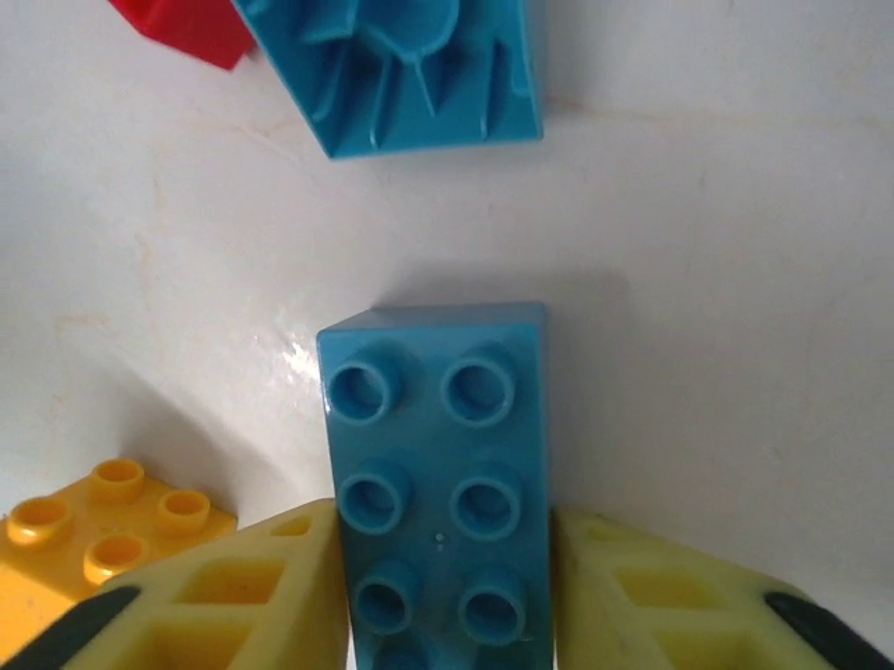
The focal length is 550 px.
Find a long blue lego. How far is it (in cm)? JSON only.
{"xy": [436, 390], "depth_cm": 7.4}
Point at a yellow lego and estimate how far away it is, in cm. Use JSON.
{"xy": [119, 519], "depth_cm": 10.1}
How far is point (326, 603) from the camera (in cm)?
7.3
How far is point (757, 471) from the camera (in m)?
0.085
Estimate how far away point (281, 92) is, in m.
0.092
